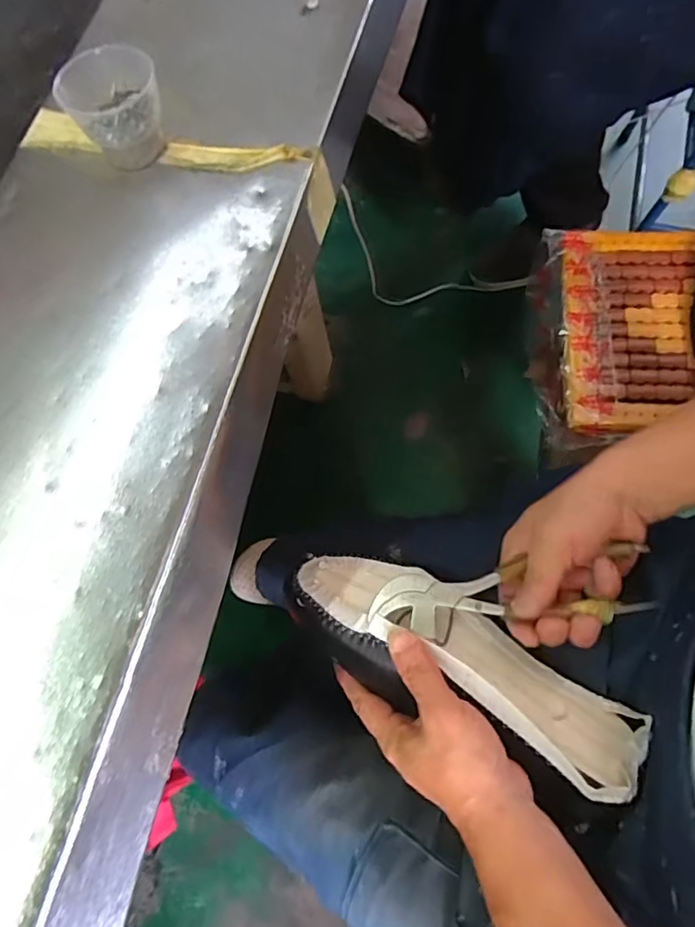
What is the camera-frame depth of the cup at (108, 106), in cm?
37.5
